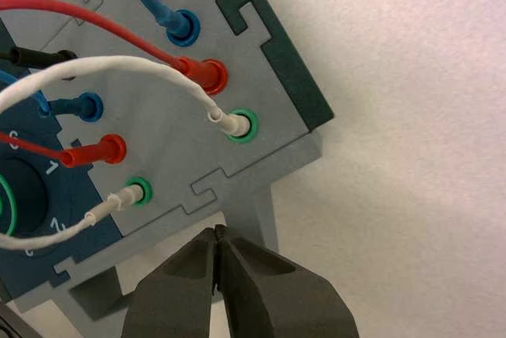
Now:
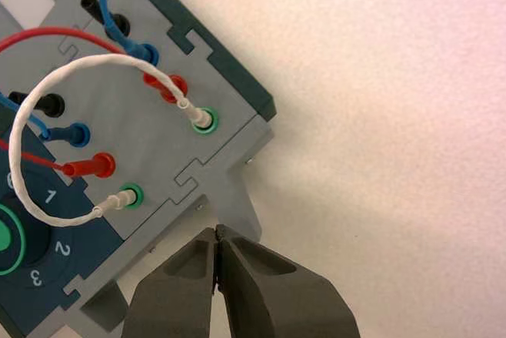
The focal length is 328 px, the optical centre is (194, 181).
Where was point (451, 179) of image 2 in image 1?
out of view
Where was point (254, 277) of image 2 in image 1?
on the gripper
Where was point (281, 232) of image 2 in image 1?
[408, 227]
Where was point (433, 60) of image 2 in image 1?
out of view
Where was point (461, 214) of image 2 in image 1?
out of view
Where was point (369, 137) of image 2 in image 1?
out of view
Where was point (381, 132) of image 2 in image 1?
out of view
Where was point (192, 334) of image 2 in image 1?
on the gripper
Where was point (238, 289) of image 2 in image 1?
on the gripper
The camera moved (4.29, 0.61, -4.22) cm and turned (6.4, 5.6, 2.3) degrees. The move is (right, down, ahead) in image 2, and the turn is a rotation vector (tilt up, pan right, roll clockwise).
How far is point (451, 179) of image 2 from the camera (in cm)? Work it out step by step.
In image 1: out of view, so can't triangulate
Depth: about 20.1 cm
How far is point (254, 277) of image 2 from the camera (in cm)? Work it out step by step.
In image 1: it moves with the camera, so can't triangulate
Depth: about 8.6 cm
